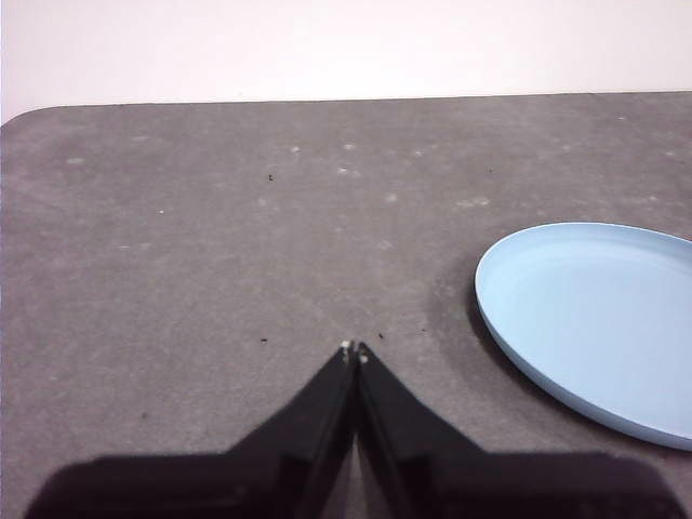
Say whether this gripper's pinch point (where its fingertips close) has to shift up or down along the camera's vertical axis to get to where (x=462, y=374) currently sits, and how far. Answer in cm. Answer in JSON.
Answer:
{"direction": "down", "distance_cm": 3.9}

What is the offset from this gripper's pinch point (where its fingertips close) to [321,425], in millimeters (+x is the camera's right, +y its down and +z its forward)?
(-6, 2, -46)

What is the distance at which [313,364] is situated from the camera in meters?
0.29

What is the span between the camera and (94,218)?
43.0 cm

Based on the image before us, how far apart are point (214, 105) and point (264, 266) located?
1.425 ft

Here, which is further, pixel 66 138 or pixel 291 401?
pixel 66 138

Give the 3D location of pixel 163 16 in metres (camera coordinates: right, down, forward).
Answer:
(-0.256, -0.328, 0.664)

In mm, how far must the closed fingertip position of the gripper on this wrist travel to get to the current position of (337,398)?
35

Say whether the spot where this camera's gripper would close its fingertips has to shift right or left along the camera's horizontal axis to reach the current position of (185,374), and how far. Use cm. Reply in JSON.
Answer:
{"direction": "left", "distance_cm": 9.6}

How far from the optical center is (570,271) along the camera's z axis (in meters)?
0.36

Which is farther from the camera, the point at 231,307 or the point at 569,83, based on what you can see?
the point at 569,83

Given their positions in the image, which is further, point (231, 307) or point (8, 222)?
point (8, 222)

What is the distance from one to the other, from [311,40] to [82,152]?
1.132 feet

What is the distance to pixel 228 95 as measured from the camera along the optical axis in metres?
0.73

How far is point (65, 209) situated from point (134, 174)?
0.08m

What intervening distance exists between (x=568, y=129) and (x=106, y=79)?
636mm

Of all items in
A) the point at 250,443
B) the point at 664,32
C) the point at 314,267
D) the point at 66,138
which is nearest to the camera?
the point at 250,443

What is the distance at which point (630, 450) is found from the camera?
0.794ft

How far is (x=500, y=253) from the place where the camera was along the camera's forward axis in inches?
13.77

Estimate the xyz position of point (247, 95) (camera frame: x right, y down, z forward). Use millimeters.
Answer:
(-159, -245, 732)

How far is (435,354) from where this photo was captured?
0.977 ft

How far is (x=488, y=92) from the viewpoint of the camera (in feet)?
2.55

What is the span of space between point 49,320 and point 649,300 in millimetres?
396

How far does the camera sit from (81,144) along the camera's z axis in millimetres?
580

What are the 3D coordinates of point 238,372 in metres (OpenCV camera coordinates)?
(-0.066, 0.064, 0.282)

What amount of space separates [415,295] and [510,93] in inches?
22.19

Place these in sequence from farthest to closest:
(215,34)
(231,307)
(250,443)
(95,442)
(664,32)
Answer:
1. (664,32)
2. (215,34)
3. (231,307)
4. (95,442)
5. (250,443)
